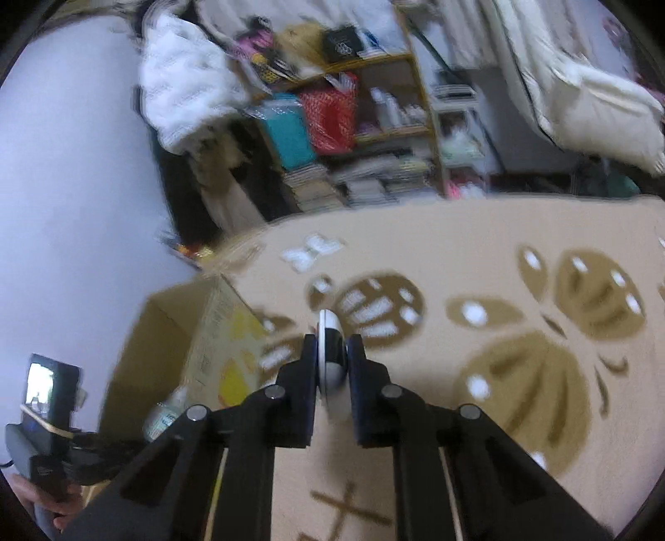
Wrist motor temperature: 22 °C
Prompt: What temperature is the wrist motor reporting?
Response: 22 °C

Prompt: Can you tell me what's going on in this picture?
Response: A black gripper is holding or reaching for a small white object above a beige patterned cloth in a cluttered room, with a hand visible at the left edge.

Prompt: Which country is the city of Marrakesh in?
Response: Morocco

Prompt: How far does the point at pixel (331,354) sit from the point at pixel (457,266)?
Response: 26.1cm

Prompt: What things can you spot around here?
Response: There's a patterned beige cloth, an open box, a small white object between black gripper fingers, a phone-like device in someone's hand, and cluttered shelves with bags.

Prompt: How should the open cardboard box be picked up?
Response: Grip it gently by the sides and keep it upright so that nothing inside spills out.

